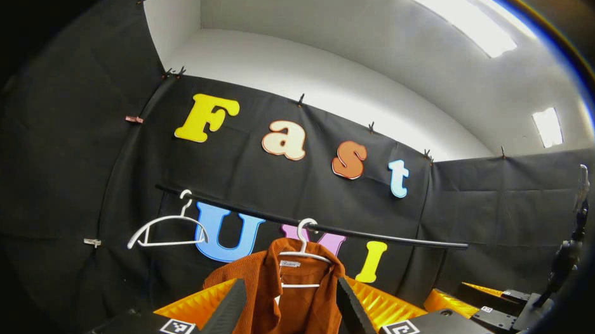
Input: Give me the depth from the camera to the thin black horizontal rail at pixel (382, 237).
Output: Its depth is about 397 millimetres.
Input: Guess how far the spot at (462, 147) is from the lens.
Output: It's about 1905 millimetres away.
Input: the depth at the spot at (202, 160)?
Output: The camera is 909 millimetres from the spot at (202, 160).
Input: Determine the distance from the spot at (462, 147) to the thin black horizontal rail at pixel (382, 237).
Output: Just about 2449 millimetres.
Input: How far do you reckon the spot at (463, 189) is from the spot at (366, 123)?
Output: Approximately 794 millimetres.
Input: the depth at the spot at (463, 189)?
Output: 827 millimetres, roughly.
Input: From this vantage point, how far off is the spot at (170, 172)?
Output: About 851 millimetres from the camera.
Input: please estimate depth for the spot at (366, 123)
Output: That's 1310 millimetres.
